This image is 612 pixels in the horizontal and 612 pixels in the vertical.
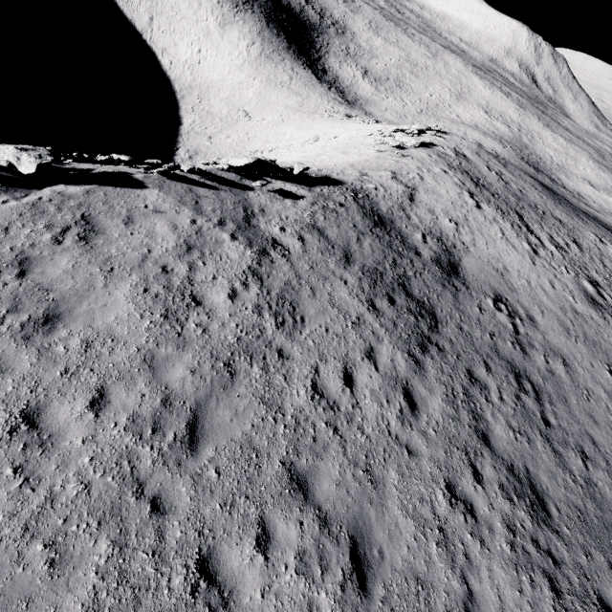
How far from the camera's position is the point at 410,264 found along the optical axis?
13.4m

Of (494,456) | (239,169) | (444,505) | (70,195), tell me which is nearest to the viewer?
(444,505)

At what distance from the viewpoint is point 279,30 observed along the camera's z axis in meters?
69.3

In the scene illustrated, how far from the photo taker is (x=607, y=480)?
959 centimetres

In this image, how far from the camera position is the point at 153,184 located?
1119cm

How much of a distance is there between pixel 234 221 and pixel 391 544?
1060 cm

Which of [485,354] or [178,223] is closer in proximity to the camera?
[178,223]

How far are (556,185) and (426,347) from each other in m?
73.0

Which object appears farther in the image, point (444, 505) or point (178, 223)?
point (178, 223)

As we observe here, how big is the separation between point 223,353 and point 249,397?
130 cm

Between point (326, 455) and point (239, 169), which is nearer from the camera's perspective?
point (326, 455)

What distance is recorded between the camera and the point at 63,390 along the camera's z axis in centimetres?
599

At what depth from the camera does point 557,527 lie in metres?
7.95

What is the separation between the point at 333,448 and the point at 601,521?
820cm

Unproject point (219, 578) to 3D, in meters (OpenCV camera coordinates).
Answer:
(-1.44, 4.54, 5.11)

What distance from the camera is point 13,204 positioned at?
8.32m

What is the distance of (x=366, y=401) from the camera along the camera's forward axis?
830 centimetres

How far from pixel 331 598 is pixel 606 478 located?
995 centimetres

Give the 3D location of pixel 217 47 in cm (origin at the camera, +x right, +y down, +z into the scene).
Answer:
(-1791, -5238, 6197)

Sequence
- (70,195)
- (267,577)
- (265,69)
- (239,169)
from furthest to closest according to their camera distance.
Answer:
1. (265,69)
2. (239,169)
3. (70,195)
4. (267,577)

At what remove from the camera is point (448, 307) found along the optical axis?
12336 millimetres

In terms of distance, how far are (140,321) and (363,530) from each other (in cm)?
682

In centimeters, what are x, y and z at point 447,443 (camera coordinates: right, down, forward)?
(386, 375, 837)
